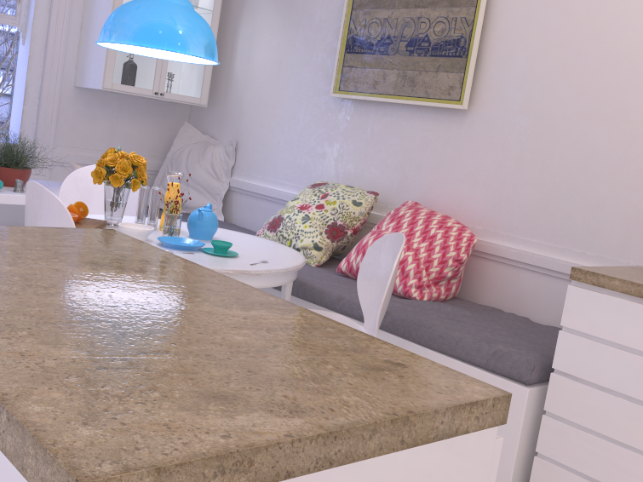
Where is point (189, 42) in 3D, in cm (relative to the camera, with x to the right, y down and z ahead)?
(-57, -85, 318)

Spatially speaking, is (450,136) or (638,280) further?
(450,136)

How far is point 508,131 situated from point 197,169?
2347mm

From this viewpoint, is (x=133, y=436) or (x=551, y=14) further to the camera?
(x=551, y=14)

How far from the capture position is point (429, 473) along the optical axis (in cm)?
98

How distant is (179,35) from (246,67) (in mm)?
1999

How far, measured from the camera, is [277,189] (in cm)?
484

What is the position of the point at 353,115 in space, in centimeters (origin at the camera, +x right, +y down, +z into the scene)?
(18, -73, 440)

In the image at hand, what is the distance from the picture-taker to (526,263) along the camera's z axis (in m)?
3.58

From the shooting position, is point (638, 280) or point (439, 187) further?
point (439, 187)

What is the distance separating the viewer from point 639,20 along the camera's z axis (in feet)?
10.6

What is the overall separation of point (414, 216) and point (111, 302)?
2.65 m

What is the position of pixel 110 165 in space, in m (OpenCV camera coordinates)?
(-0.89, -0.32, 3.14)

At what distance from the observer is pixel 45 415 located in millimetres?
742

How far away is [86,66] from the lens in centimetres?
481

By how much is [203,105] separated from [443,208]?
6.84 ft

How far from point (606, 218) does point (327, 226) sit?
1.38 meters

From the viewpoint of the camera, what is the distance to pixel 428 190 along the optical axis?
13.1 feet

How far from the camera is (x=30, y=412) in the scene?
741mm

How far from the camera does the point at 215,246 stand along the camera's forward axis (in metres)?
2.98

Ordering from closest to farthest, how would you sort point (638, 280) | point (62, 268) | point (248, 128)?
point (62, 268) < point (638, 280) < point (248, 128)

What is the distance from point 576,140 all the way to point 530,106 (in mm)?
288

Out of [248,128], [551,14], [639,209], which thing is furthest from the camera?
[248,128]
